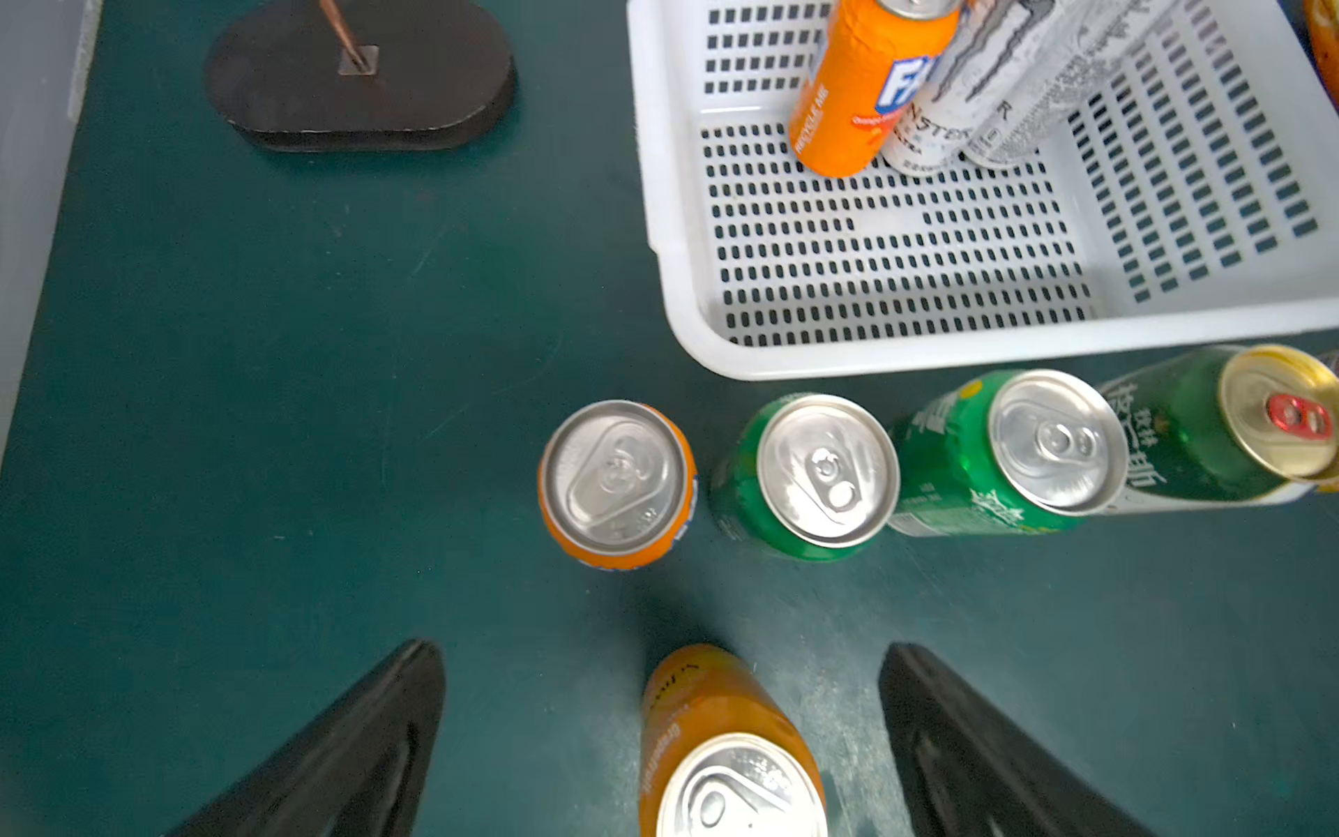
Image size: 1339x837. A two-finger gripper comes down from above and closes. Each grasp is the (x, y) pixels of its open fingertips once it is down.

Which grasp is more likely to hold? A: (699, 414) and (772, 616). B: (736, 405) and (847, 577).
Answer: B

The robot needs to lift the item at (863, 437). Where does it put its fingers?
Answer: [[755, 391], [840, 584]]

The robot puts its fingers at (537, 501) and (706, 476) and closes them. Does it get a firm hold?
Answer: Yes

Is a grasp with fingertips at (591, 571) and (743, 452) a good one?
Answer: No

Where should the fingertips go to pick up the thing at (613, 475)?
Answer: [[539, 550], [697, 438]]

